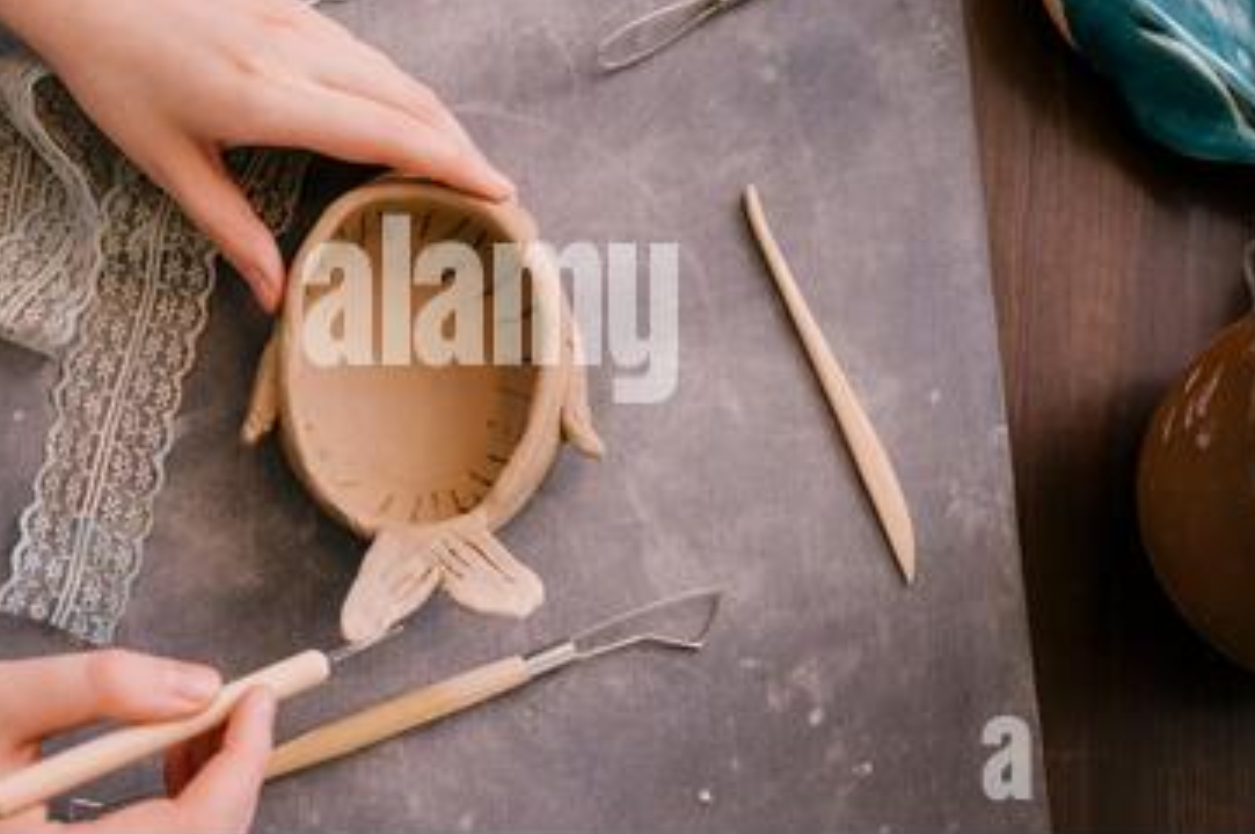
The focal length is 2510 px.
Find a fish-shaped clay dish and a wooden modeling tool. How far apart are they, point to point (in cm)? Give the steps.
Fish-shaped clay dish: at (425, 401), depth ≈ 86.3 cm
Wooden modeling tool: at (144, 738), depth ≈ 78.4 cm
Difference across the image ≈ 13.5 cm
Depth difference = 86.3 - 78.4 = 7.9 cm
Straight-line distance = sqrt(difference across the image^2 + depth difference^2) = sqrt(13.5^2 + 7.9^2) = 15.6 cm
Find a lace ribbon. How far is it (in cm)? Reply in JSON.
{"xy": [109, 279], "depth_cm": 88.7}
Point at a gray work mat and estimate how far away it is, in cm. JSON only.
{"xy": [585, 172], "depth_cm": 89.7}
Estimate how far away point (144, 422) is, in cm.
87.5
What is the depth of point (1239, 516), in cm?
79.4
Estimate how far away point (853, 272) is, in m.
0.888
